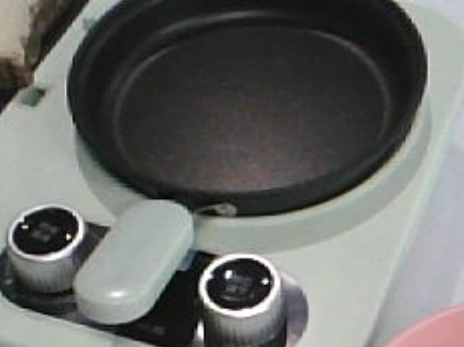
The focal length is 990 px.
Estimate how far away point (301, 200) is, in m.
0.41
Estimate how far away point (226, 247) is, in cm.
41.4
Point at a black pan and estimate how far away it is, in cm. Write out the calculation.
Pixel: (243, 85)
Edge pixels: (69, 87), (422, 87)
Apparent size = 422 - 69 = 353 px
Real size ~ 16.0 cm
Distance from the camera = focal length * real size / apparent size = 990 * 16.0 / 353 = 44.9 cm
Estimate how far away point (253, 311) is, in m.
0.37
